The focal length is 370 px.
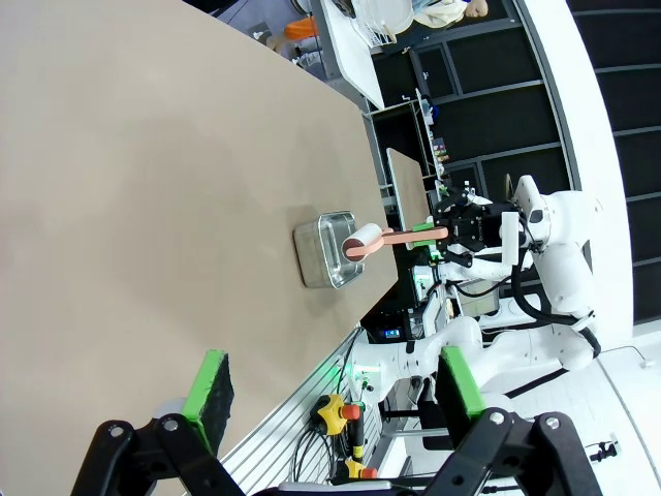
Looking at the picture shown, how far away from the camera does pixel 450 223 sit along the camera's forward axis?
59.0cm

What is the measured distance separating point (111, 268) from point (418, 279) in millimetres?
1963

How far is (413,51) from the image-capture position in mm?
4184

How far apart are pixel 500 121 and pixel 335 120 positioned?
4092 millimetres

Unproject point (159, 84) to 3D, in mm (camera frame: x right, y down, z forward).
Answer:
(-200, -199, 379)

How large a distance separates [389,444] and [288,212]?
0.980 m

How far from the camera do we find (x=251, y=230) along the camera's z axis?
51.4cm

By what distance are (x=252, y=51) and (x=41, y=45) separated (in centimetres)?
42.2

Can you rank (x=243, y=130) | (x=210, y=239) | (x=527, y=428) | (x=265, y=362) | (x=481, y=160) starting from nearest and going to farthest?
(x=527, y=428), (x=210, y=239), (x=265, y=362), (x=243, y=130), (x=481, y=160)

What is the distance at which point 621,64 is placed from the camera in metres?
3.282

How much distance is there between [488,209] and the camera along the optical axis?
0.564m

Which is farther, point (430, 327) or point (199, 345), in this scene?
point (430, 327)

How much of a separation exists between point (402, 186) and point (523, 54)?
3.408m

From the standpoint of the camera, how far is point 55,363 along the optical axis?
22.7 centimetres

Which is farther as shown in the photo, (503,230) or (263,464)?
(263,464)

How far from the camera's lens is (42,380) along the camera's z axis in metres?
0.212

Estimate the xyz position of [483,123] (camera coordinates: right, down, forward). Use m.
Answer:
(1.933, -1.633, 4.243)

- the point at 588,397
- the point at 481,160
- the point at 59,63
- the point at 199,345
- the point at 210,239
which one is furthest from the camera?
the point at 481,160

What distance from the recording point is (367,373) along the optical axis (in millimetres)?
1071

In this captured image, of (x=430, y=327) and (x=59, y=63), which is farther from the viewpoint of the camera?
(x=430, y=327)

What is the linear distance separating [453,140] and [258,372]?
4.567 metres

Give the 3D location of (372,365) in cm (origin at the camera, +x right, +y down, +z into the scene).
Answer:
(12.6, 32.7, 106.6)

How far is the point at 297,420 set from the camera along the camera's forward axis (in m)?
0.790
